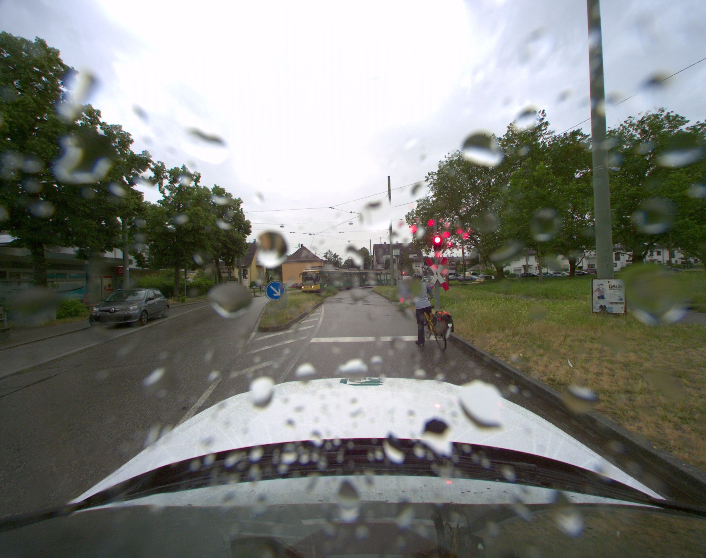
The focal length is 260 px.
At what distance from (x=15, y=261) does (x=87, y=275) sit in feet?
15.9

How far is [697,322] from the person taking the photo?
6.34m

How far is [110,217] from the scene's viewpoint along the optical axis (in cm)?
1390

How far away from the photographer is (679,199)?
2141cm

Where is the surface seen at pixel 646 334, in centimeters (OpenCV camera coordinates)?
(584, 115, 535)

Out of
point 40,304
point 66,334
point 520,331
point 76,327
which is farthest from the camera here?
point 40,304

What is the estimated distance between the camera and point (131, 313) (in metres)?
10.5

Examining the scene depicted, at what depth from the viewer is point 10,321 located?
11.8 meters

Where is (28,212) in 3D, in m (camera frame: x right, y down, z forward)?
(-15.24, -2.97, 12.21)

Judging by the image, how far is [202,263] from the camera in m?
31.5

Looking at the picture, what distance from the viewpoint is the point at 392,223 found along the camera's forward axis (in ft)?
87.3

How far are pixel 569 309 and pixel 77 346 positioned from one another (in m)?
13.8

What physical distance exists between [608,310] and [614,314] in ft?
0.48

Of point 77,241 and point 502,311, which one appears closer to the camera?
point 502,311

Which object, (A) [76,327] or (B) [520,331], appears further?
(A) [76,327]

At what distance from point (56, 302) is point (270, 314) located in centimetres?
974

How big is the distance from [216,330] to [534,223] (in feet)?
70.3

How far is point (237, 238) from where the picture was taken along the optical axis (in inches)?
1100

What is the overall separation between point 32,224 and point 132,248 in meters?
8.57

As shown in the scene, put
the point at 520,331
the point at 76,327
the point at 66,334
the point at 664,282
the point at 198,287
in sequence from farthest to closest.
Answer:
the point at 198,287, the point at 664,282, the point at 76,327, the point at 66,334, the point at 520,331

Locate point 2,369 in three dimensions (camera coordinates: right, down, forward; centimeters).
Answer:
(-752, 192, 559)

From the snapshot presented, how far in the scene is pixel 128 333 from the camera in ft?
31.0

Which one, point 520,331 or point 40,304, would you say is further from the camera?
point 40,304
